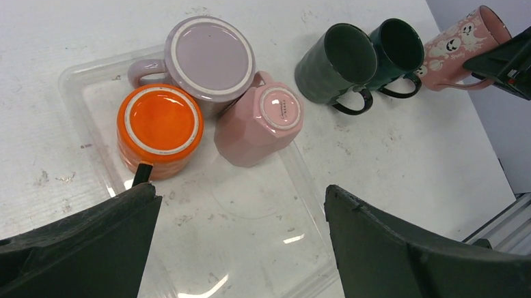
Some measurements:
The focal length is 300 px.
1. aligned with the inverted orange mug at x=160, y=123 within 2 in?
Nope.
2. What lateral offset separates the tray at x=249, y=215 from the gripper's fingertips? (Unit: inches)
Right: 0.1 in.
